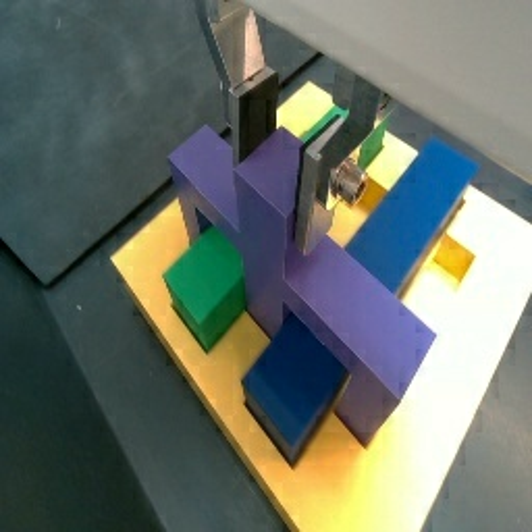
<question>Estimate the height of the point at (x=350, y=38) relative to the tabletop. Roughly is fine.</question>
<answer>21 cm.</answer>
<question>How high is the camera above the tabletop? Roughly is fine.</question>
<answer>24 cm.</answer>
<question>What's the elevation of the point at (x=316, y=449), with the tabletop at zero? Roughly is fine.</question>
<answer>5 cm.</answer>
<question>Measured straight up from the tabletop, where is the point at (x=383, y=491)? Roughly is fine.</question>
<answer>5 cm.</answer>
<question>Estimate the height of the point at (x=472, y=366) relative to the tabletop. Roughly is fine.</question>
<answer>5 cm.</answer>
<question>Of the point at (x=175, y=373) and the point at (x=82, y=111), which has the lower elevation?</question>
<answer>The point at (x=175, y=373).</answer>
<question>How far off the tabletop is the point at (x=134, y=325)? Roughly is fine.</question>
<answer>0 cm.</answer>
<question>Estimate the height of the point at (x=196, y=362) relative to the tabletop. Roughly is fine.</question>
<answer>5 cm.</answer>
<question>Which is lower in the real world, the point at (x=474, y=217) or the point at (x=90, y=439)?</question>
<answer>The point at (x=90, y=439).</answer>
